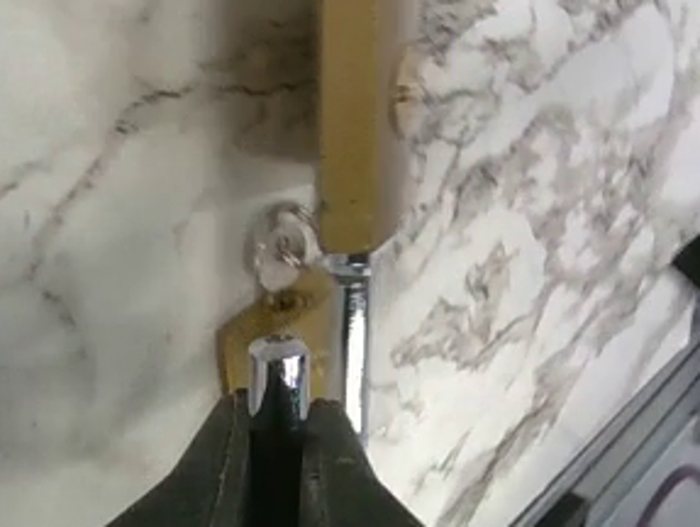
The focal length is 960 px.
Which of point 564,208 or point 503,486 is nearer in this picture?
point 564,208

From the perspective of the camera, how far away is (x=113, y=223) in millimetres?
168

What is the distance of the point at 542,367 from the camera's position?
0.373m

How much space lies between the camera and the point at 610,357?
44.7cm

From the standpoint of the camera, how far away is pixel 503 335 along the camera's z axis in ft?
1.087

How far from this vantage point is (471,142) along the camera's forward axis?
0.275 metres

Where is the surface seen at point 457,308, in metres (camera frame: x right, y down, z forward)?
(0.033, 0.014, 0.296)

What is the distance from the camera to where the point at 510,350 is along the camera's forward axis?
1.120 ft

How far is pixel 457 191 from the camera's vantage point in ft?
0.902

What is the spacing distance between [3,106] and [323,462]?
7.5 cm

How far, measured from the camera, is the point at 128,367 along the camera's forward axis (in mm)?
180

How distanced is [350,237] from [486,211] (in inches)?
5.62

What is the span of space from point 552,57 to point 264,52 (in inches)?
5.55

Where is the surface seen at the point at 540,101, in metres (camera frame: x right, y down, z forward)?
(0.060, -0.051, 0.306)

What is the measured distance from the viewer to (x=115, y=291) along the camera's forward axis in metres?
0.173

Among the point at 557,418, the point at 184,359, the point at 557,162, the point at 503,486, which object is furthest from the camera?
the point at 557,418

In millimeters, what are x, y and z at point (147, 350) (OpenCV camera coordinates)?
(-39, 17, 184)

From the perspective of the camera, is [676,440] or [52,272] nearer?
[52,272]

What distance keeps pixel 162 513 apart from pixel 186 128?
0.096 meters

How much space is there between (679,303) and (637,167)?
0.494ft

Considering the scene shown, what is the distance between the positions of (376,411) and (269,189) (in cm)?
9.0

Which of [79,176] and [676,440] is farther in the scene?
[676,440]

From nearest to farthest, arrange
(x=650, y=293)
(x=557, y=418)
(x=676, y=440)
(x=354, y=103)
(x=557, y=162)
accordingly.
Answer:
(x=354, y=103) < (x=557, y=162) < (x=557, y=418) < (x=650, y=293) < (x=676, y=440)
